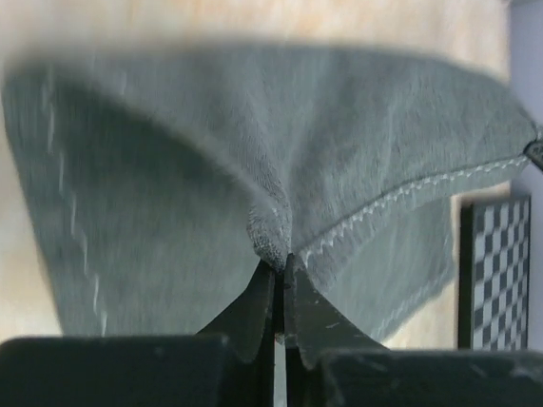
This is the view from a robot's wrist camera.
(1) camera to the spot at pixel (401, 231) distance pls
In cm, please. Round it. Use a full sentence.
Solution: The distance between the lens and the spot at pixel (401, 231) is 47 cm.
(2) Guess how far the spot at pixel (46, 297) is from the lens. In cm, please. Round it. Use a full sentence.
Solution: In this image, the depth of the spot at pixel (46, 297) is roughly 22 cm.
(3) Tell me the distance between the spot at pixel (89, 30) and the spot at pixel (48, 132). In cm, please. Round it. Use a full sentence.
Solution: The segment joining the spot at pixel (89, 30) and the spot at pixel (48, 132) has a length of 6 cm.
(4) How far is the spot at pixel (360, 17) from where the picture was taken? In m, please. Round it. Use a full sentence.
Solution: Measured from the camera, the spot at pixel (360, 17) is 0.40 m away.
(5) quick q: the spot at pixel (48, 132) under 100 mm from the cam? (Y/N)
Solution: N.
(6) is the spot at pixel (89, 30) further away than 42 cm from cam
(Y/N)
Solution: N.
